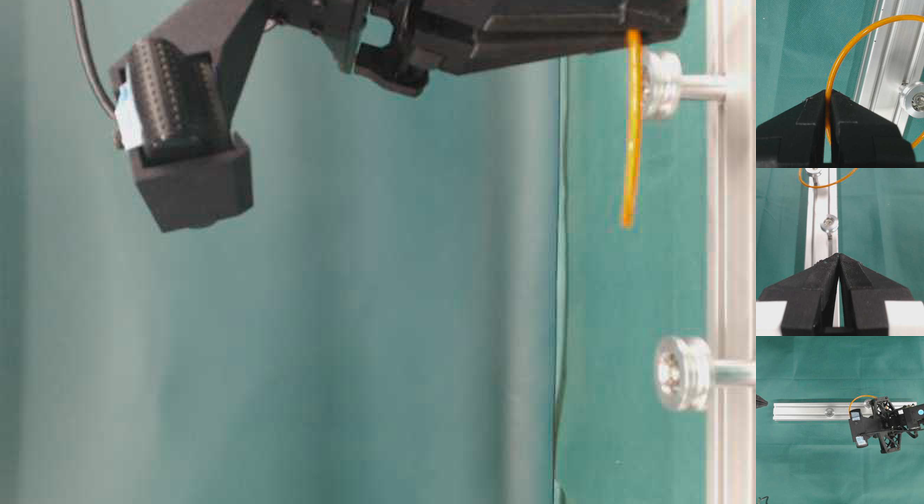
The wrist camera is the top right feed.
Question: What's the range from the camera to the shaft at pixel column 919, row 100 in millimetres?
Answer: about 212 mm

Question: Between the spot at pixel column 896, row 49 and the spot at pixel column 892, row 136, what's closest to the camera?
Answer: the spot at pixel column 892, row 136

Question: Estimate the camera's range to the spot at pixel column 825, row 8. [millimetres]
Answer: about 242 mm

